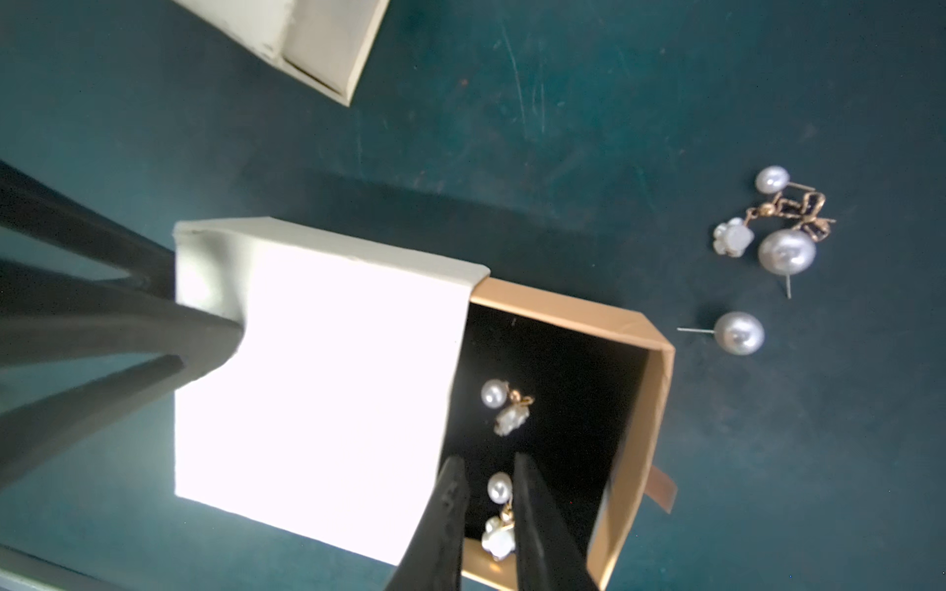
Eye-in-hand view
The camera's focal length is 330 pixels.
What forward distance along the approach axis separates the fingertips from the pearl earring at (737,331)? I need it in mm. Number only. 70
To get my fingers lined up with the pearl earring at (737,331), which way and how far do I move sideways? I need it in mm. Number only. Positive means left. -122
